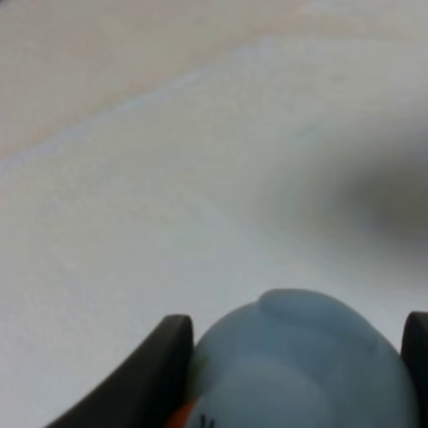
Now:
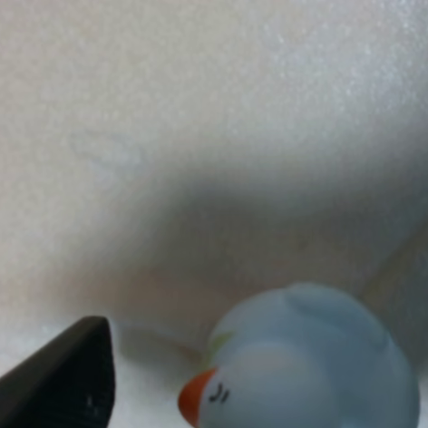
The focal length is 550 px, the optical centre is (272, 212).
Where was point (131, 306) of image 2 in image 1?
out of view
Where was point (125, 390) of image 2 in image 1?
out of view
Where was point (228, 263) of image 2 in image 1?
out of view
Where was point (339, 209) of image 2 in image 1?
out of view
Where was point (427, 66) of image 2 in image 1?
out of view
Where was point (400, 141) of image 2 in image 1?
out of view
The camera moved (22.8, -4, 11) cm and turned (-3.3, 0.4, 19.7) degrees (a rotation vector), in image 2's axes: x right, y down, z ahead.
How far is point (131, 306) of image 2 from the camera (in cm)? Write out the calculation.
In image 1: out of view, so can't triangulate
Estimated depth ≈ 13.9 cm
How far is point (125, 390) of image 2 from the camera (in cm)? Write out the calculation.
In image 1: out of view, so can't triangulate
Estimated depth ≈ 14.3 cm
